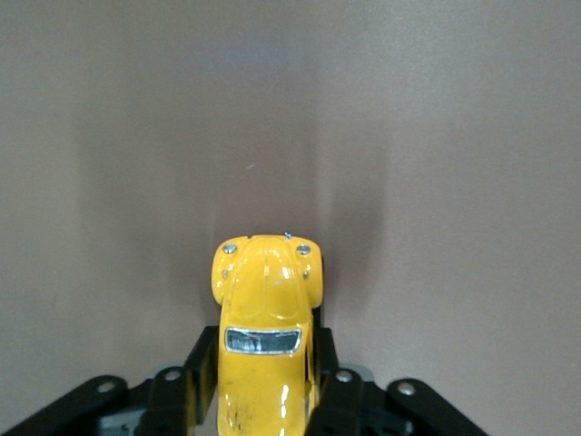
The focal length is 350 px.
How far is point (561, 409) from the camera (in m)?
0.15
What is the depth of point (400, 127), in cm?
14.6
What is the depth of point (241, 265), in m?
0.14
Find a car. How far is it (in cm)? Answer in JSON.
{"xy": [267, 276], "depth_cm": 13.4}
